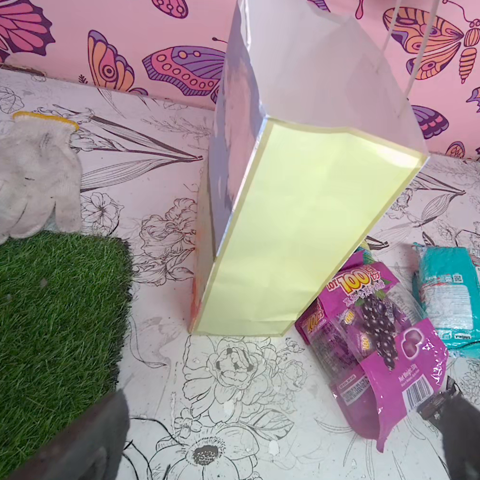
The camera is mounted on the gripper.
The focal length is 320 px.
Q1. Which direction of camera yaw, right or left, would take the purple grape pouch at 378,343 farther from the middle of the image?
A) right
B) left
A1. B

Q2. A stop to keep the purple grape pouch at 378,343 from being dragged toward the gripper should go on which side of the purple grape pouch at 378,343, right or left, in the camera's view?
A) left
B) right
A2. A

